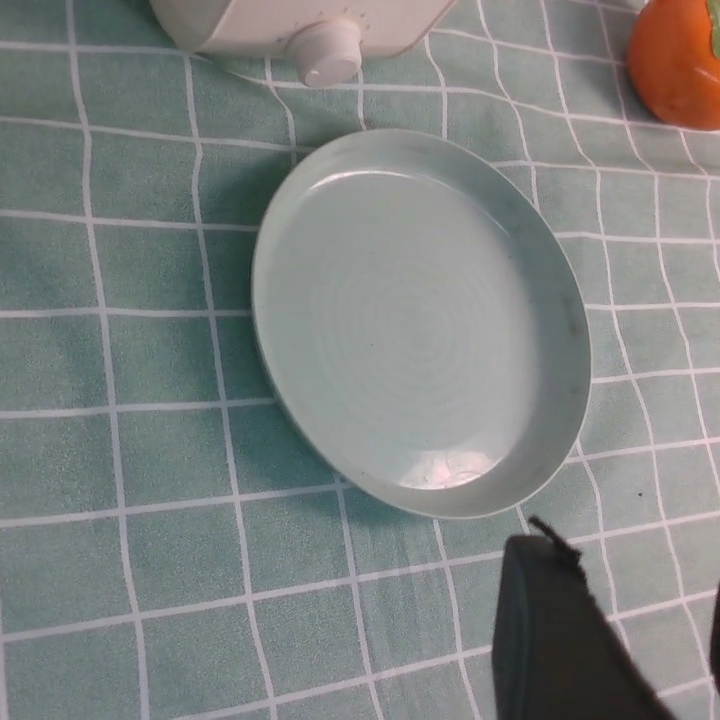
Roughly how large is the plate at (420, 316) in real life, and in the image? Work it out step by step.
Real size ≈ 18.8 cm
Edges: (326, 145), (515, 504)
Size in the image = √((515 - 326)² + (504 - 145)²) = 406 px
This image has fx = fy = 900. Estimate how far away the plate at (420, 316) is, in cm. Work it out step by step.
Distance = focal length × real size / size in the image = 900 × 18.8 / 406 = 41.7 cm
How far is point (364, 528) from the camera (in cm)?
39.1
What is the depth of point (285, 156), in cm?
41.7
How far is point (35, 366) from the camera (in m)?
0.338
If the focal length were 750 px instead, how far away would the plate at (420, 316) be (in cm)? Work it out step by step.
Distance = focal length × real size / size in the image = 750 × 18.8 / 406 = 34.7 cm
